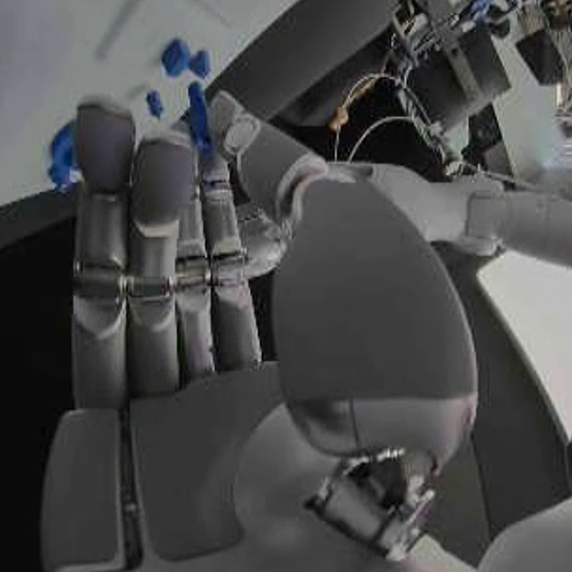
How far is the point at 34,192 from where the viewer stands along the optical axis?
0.173 m

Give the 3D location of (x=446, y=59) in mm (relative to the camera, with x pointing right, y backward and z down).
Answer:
(824, -891, -825)

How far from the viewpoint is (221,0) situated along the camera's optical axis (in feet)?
0.450

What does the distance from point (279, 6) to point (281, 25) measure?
5.6cm

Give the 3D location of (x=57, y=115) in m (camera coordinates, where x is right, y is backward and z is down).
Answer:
(-0.175, -0.123, -0.095)

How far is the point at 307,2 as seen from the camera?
220 mm

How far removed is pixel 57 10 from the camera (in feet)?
0.196

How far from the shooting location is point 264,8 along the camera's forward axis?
0.585 ft

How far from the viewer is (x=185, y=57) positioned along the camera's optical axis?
0.148m

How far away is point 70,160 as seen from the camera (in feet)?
0.541

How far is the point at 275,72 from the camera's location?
1.212ft

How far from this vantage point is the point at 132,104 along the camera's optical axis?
0.608 feet

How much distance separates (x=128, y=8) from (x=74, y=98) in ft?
0.249

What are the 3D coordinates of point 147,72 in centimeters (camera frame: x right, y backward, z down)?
(-11.7, -16.0, -14.1)

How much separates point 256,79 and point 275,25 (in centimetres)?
12.8

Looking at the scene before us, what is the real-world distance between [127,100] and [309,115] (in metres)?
1.276

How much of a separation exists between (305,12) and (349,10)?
11.8 cm
